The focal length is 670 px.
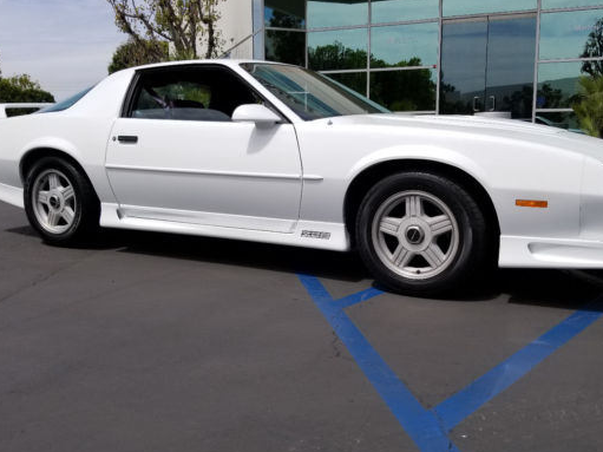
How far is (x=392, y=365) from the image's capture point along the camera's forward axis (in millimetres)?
3038

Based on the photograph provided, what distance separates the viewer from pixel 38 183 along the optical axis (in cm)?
566

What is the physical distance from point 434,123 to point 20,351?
272 centimetres

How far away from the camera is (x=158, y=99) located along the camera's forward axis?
204 inches

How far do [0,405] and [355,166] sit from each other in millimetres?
2376

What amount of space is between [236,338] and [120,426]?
1.01 meters

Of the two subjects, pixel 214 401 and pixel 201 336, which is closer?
pixel 214 401

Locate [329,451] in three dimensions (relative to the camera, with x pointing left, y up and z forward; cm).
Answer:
(-10, -76, 227)

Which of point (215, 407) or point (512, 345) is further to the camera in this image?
point (512, 345)

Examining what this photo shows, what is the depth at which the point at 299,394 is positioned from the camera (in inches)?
107

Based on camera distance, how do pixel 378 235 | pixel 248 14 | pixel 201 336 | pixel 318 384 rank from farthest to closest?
pixel 248 14 → pixel 378 235 → pixel 201 336 → pixel 318 384

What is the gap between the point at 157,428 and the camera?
245cm

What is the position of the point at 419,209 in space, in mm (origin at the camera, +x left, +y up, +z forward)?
(-718, 101, 4037)

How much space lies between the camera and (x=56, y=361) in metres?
3.12

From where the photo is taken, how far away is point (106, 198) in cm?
529

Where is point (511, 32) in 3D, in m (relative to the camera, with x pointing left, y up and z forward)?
(-4.67, 4.30, 14.65)

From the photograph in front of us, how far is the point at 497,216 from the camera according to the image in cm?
382

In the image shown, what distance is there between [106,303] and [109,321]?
1.21ft

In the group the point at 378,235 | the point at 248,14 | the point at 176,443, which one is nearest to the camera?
the point at 176,443

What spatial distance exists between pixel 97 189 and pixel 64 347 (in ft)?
7.27

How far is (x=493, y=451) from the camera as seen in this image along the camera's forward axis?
7.37 feet

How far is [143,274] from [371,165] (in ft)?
6.06

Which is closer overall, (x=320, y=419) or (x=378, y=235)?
(x=320, y=419)
